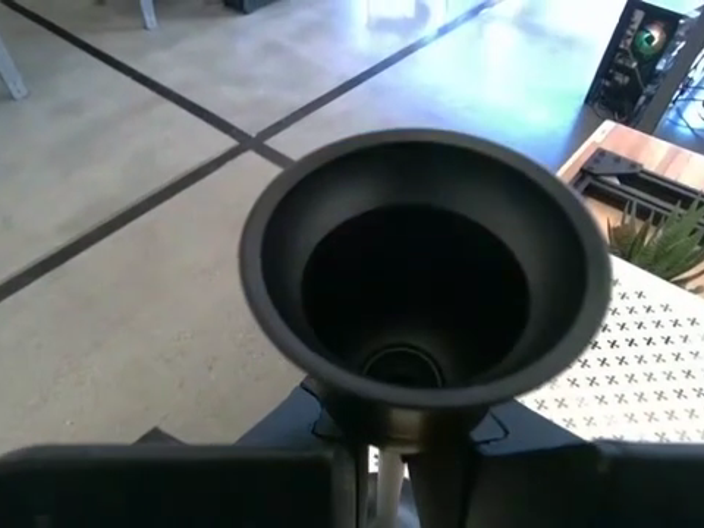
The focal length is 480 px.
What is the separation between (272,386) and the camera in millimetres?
1236

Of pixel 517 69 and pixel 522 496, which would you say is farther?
pixel 517 69

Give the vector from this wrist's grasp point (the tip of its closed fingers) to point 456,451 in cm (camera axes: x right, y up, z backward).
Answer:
(0.7, -0.5, 4.6)

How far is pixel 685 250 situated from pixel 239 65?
7.736 ft

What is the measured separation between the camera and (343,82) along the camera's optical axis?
7.458 ft

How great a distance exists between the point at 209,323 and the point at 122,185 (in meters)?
0.76

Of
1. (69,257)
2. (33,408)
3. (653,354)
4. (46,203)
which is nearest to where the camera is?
(653,354)

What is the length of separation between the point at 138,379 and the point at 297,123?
125.4 cm

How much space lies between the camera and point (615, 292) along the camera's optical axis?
0.989ft

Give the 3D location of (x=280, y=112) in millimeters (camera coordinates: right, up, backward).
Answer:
(-316, 671, -2100)

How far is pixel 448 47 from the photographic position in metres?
2.54

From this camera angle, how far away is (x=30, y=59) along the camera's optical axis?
242.0 centimetres

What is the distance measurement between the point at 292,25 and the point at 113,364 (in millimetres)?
2190

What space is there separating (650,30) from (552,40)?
726 mm

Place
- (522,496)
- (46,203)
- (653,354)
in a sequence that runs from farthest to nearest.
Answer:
(46,203) → (653,354) → (522,496)

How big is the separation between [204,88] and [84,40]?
0.94 metres

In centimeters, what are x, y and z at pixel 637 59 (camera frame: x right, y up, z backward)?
(121.4, 87.1, -204.3)

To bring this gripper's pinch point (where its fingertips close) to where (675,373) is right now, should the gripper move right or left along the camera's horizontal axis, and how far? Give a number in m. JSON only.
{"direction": "right", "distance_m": 0.174}

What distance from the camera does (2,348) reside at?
1304 mm

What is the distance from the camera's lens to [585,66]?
242.6cm

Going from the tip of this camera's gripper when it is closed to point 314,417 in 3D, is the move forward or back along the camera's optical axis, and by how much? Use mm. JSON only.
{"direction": "back", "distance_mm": 45}

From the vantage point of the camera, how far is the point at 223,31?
264.9cm

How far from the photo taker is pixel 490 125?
81.25 inches

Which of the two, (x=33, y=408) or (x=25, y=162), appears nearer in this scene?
(x=33, y=408)

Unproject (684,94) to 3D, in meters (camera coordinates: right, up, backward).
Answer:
(1.476, 0.753, -2.135)

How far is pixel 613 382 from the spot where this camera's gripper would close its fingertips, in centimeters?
21.0
